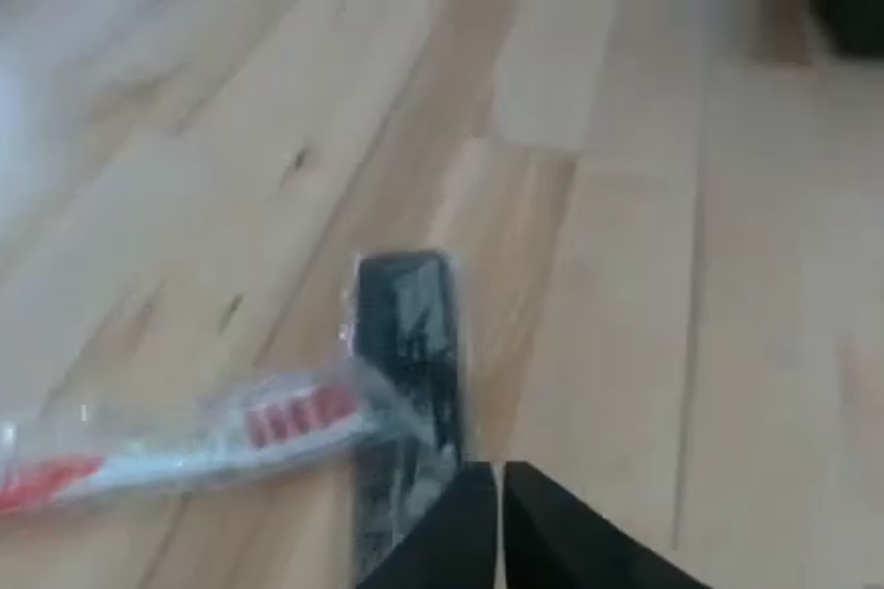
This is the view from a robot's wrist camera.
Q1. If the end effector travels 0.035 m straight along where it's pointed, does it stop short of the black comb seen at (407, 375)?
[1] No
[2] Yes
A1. 2

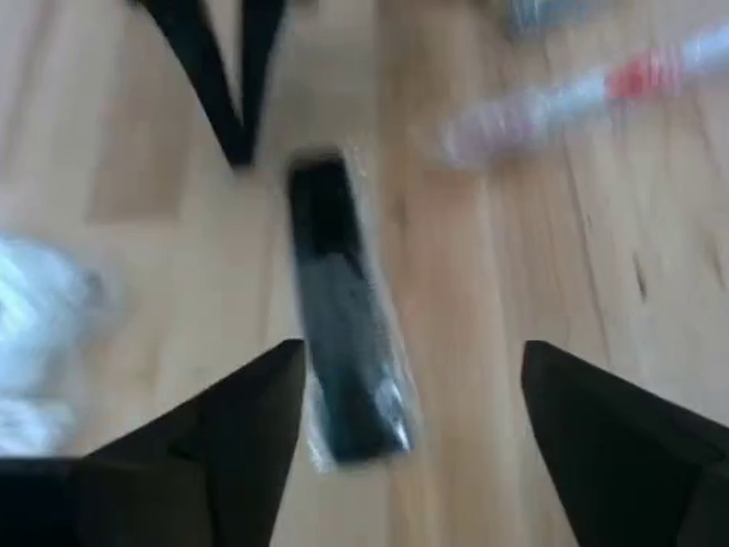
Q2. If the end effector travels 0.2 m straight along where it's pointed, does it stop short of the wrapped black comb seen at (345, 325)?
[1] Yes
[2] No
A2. 2

